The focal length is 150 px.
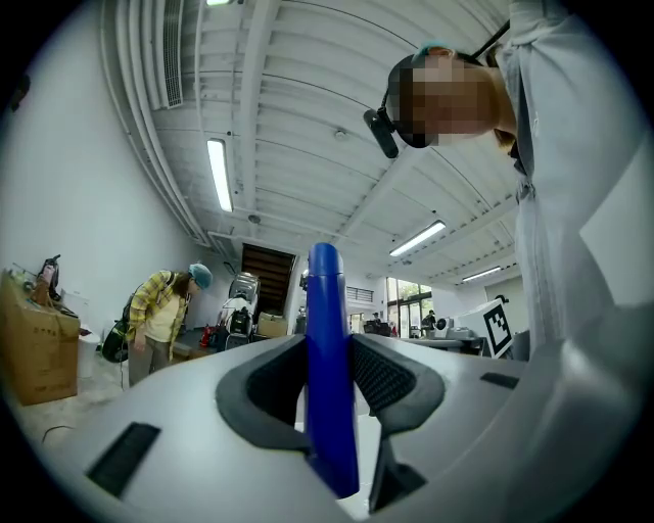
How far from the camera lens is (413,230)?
8.530ft

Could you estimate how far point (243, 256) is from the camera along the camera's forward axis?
11.887 feet

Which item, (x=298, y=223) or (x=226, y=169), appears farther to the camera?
(x=298, y=223)

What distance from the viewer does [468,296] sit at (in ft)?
13.182

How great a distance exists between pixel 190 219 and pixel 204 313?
293.4cm

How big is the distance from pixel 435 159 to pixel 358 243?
2.143 metres

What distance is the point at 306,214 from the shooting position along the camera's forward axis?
2590 mm

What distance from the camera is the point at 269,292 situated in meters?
4.330

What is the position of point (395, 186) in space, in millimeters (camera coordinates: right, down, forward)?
(911, -990, 1826)

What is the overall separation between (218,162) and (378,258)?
371.7 cm

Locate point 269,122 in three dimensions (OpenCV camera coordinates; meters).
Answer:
(-0.607, -1.458, 1.228)

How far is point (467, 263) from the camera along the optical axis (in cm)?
337.6

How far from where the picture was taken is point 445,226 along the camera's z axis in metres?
1.902

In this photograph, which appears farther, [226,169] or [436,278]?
[436,278]

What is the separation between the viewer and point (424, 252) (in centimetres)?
305.6

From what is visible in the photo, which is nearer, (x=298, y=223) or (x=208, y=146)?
(x=208, y=146)

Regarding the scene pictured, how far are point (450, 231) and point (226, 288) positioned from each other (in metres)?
5.874
